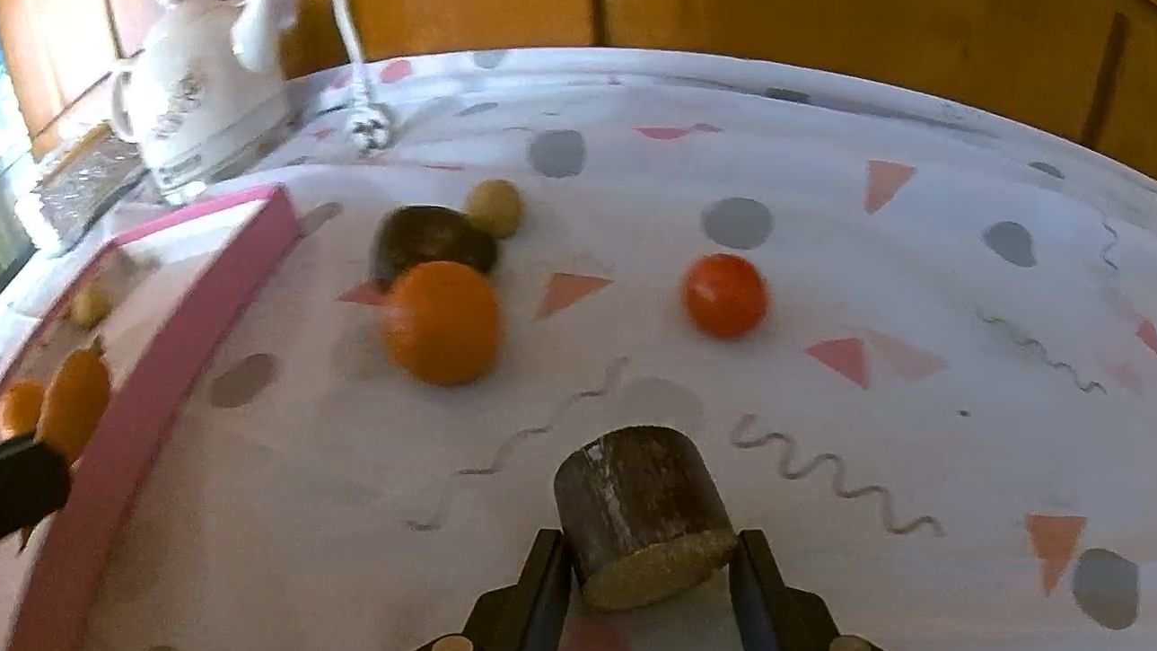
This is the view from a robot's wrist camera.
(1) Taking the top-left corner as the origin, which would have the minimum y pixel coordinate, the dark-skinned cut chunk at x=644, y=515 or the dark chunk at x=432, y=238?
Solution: the dark chunk
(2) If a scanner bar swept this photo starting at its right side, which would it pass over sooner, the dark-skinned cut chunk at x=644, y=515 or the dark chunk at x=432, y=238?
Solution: the dark-skinned cut chunk
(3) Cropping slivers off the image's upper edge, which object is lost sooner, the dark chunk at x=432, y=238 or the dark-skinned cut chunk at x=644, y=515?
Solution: the dark chunk
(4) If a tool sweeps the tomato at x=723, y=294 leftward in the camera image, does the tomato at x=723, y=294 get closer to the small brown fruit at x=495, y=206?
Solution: yes
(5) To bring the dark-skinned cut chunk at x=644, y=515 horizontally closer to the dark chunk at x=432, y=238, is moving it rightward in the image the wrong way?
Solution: yes
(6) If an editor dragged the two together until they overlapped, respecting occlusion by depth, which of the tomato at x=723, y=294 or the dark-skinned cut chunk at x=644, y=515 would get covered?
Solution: the tomato
